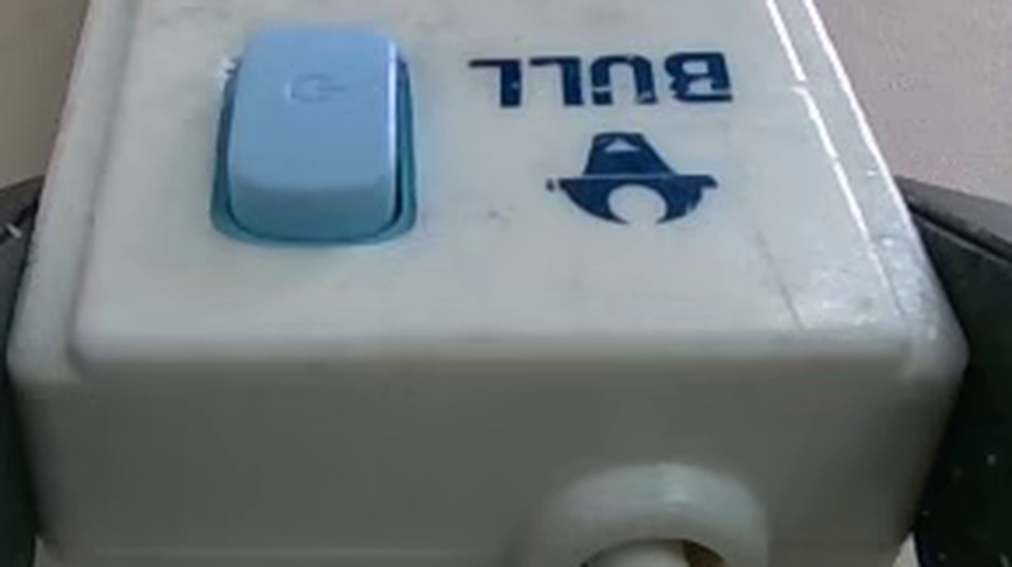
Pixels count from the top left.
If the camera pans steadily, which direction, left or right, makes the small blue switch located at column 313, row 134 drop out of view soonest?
right
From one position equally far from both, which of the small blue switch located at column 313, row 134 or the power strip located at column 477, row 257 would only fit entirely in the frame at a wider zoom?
the power strip
